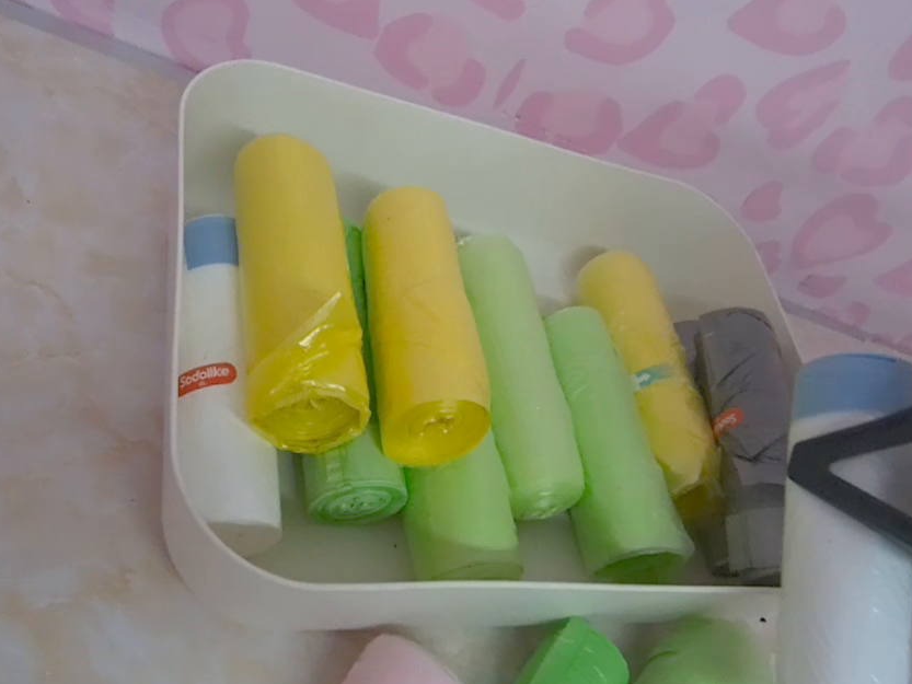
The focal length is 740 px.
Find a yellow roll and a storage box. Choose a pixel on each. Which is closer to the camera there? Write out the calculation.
Yellow roll: pixel (308, 385), depth ≈ 28.0 cm
Storage box: pixel (570, 207), depth ≈ 46.5 cm
Comparison: 28.0 < 46.5
Answer: yellow roll
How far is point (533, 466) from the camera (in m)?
0.353
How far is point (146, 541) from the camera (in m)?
0.310
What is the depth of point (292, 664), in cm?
30.9
